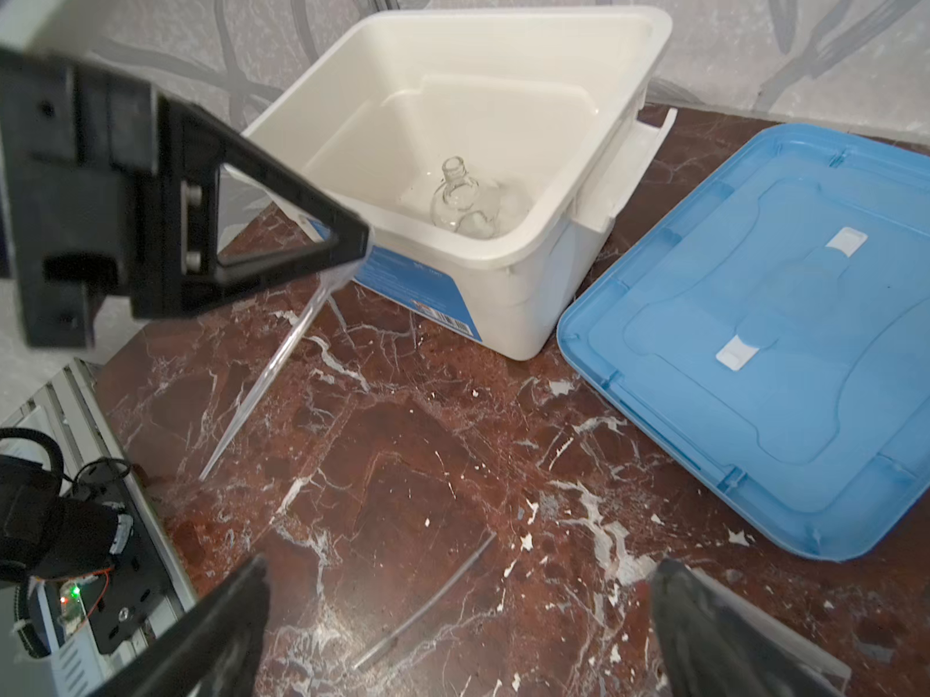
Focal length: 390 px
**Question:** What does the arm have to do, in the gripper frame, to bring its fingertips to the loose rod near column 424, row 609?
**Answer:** Shift 0.8 inches left, 8.4 inches down and 4.9 inches forward.

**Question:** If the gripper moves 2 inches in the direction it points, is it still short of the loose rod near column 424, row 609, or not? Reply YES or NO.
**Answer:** YES.

